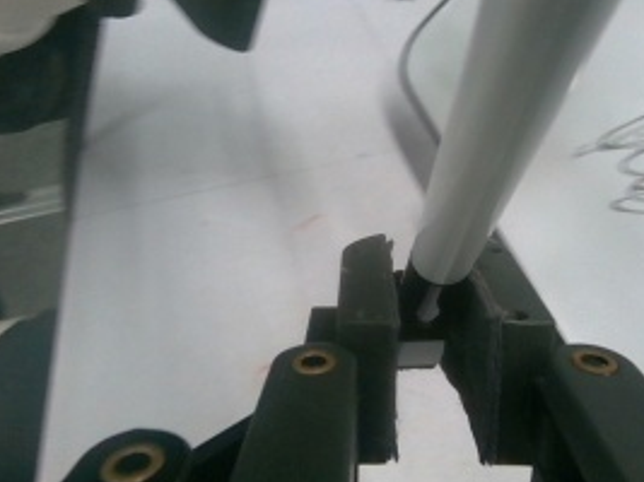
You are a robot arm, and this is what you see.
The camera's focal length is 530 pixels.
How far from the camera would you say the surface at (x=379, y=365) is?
76 millimetres
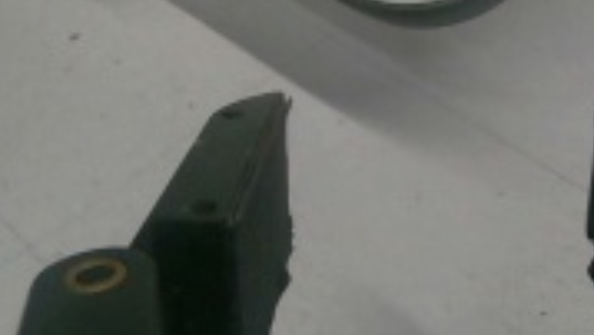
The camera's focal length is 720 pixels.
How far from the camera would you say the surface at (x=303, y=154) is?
173 millimetres
